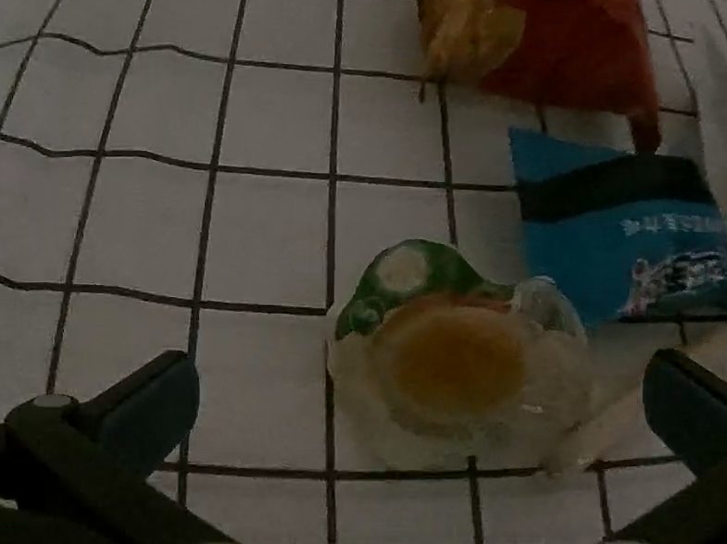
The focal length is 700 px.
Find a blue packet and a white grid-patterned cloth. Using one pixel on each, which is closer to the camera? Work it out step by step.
Blue packet: at (632, 240), depth: about 19.2 cm
White grid-patterned cloth: at (56, 40), depth: about 22.5 cm
Depths: 19.2 < 22.5
Answer: blue packet
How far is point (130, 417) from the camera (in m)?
0.101
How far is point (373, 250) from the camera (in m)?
0.209
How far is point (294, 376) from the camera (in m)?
0.181
